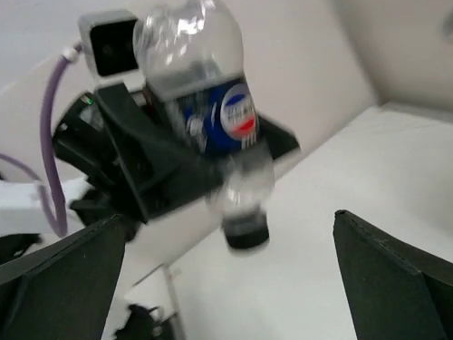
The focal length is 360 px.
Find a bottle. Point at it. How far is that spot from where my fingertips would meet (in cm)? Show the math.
Where the fingertips would meet: pixel (229, 219), depth ≈ 14.9 cm
Bottle: pixel (188, 48), depth ≈ 20.1 cm
Forward = object depth - fingertip depth = 20.1 - 14.9 = 5.2 cm
Right of the fingertips ≈ -2.5 cm
Down from the fingertips ≈ -8.9 cm
Total distance = sqrt(forward^2 + right^2 + down^2) = sqrt(5.2^2 + (-2.5)^2 + (-8.9)^2) = 10.6 cm
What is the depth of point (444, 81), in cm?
75.6
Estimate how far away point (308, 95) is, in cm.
93.5
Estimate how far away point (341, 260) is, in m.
0.138
